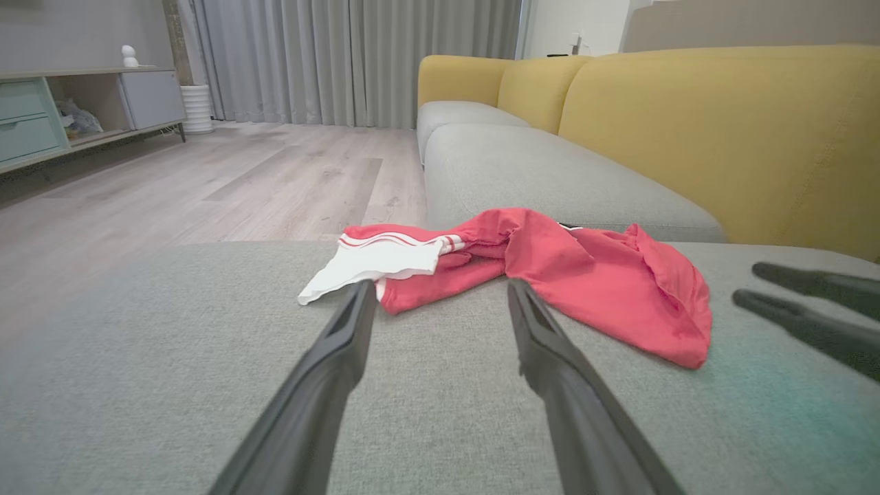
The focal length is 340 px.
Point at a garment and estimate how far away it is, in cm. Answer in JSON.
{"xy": [612, 277], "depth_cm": 33.7}
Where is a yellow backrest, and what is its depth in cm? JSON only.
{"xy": [744, 124], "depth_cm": 66.8}
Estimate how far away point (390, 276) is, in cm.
28.4
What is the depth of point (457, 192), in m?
0.719
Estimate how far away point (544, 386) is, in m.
0.082
